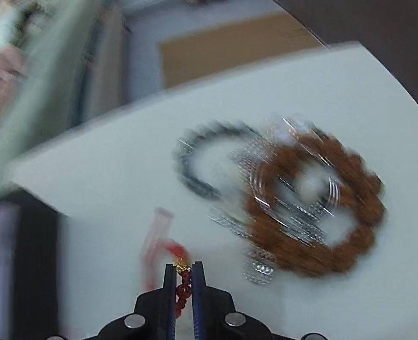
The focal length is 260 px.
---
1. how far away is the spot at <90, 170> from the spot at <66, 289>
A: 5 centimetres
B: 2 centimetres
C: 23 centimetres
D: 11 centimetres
D: 11 centimetres
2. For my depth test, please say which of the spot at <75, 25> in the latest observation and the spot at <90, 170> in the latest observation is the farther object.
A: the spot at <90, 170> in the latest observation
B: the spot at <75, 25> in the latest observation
B: the spot at <75, 25> in the latest observation
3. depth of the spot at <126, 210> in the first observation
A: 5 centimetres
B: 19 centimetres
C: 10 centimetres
B: 19 centimetres
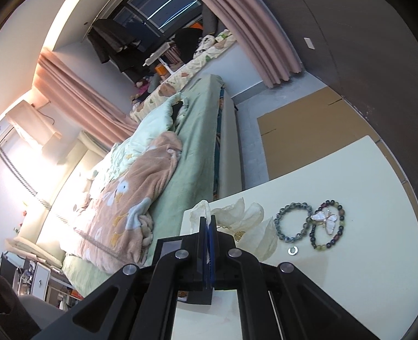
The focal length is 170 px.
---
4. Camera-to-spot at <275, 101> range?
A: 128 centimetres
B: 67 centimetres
A: 128 centimetres
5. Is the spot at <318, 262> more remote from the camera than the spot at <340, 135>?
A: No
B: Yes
A: No
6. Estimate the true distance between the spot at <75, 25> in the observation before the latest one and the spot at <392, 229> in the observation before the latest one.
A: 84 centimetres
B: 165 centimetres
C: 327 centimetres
A: 84 centimetres
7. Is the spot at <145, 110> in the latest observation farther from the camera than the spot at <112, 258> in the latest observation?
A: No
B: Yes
B: Yes
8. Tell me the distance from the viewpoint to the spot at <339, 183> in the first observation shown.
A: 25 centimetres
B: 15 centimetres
B: 15 centimetres
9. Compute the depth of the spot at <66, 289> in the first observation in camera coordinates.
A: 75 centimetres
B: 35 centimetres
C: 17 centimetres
C: 17 centimetres
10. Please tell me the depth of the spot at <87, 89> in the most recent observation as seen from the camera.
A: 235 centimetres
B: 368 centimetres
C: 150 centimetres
C: 150 centimetres
